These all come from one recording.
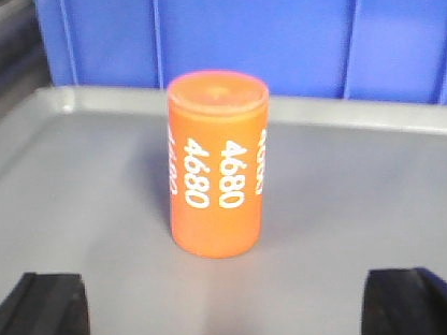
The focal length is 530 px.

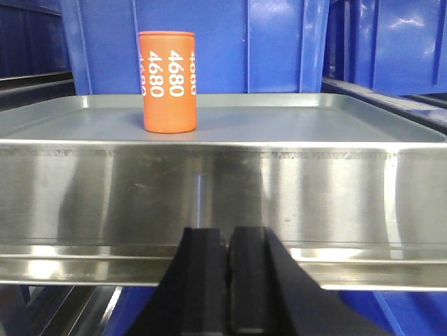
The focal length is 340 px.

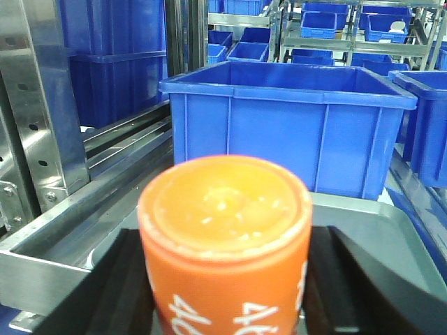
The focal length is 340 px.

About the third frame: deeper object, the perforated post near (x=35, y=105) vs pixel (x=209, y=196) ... perforated post near (x=35, y=105)
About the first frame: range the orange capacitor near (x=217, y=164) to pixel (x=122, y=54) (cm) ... 19.6
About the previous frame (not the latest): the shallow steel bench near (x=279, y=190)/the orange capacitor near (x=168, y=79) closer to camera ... shallow steel bench
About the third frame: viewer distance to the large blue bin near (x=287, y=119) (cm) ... 49.4
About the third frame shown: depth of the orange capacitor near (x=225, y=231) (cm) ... 8.2
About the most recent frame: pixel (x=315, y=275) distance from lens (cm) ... 10.2
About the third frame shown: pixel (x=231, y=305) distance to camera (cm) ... 8.1
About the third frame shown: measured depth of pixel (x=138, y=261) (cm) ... 10.2
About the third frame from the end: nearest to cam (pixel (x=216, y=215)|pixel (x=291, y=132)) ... pixel (x=216, y=215)
